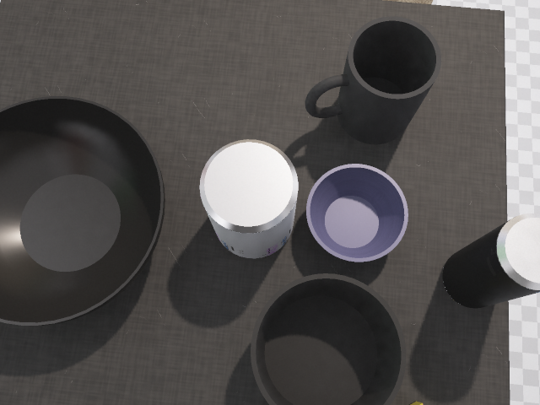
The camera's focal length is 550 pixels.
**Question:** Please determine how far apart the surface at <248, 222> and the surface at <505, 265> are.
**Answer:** 7.0 inches

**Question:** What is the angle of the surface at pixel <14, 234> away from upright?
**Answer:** 61 deg

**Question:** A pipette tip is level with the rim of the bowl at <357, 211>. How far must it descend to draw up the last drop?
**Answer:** 1.4 inches

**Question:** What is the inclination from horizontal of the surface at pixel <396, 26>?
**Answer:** 90 deg

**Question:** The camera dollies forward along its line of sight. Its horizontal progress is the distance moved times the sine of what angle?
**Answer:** 16 deg

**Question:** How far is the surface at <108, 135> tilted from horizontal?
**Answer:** 50 deg

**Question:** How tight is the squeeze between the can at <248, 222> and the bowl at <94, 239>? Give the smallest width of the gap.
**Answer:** 1.4 inches

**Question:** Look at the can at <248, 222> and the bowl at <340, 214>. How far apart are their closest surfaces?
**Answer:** 0.4 inches

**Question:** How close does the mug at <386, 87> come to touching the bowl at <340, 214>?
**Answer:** 1.4 inches

